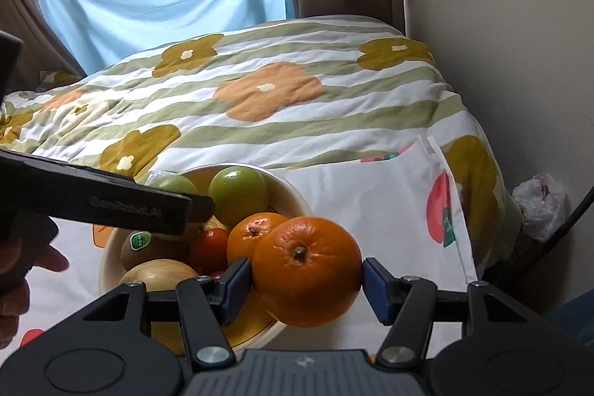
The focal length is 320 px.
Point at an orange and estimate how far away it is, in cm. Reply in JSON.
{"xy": [308, 273], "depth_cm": 12.0}
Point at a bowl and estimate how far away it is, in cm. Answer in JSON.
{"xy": [287, 197], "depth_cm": 26.9}
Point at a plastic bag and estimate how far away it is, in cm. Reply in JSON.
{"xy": [540, 197], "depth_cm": 55.7}
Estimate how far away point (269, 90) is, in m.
0.78
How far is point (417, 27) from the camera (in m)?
1.09
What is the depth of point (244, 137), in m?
0.67
